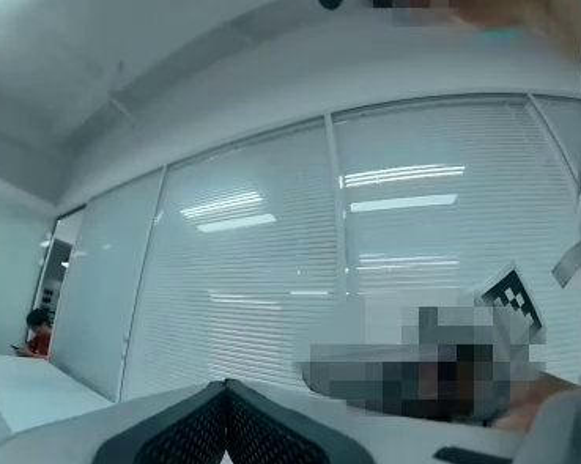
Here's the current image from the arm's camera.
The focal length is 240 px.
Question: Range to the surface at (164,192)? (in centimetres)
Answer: Estimated at 137.0 centimetres.

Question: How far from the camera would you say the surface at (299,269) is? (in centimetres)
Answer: About 93.4 centimetres from the camera.

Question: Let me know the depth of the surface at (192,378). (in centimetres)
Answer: The surface at (192,378) sits about 83.0 centimetres away.

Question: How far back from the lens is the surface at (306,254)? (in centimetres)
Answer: I'd estimate 95.6 centimetres.

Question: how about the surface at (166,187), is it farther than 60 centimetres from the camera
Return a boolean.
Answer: true

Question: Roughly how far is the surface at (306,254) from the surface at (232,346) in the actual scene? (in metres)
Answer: Straight line: 0.476 metres.

